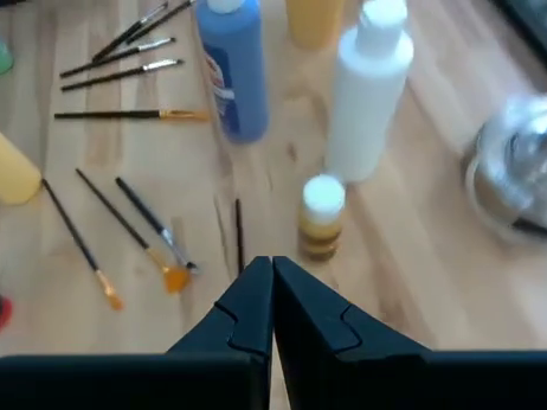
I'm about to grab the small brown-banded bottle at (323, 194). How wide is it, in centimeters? 2.7cm
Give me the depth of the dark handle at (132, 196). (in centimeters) 37.8cm
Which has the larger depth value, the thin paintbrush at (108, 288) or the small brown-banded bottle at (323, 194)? the thin paintbrush
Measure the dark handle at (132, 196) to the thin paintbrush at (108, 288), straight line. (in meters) 0.092m
